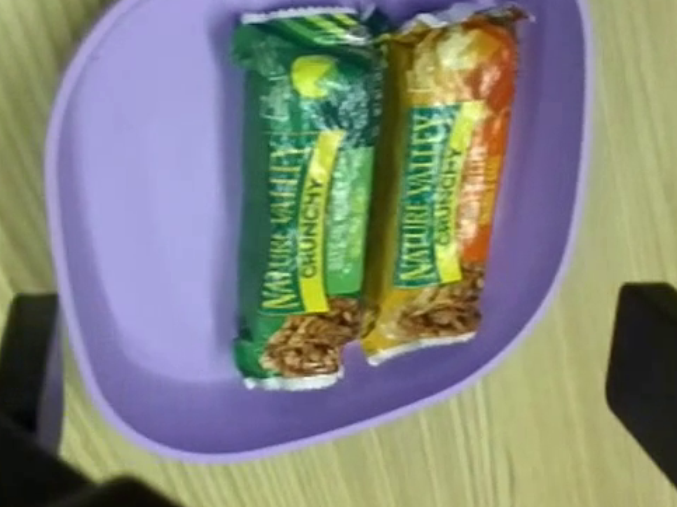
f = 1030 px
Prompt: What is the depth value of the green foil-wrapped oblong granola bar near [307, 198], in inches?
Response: 12.9 inches

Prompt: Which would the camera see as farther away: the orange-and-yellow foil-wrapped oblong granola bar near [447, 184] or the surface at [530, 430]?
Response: the surface at [530, 430]

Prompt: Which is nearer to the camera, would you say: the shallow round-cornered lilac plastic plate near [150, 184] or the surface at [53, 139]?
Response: the surface at [53, 139]

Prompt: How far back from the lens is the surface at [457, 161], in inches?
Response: 13.5 inches

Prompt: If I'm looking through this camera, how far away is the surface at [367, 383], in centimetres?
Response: 39.2 centimetres

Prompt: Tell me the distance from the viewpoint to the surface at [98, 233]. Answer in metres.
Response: 0.332 metres

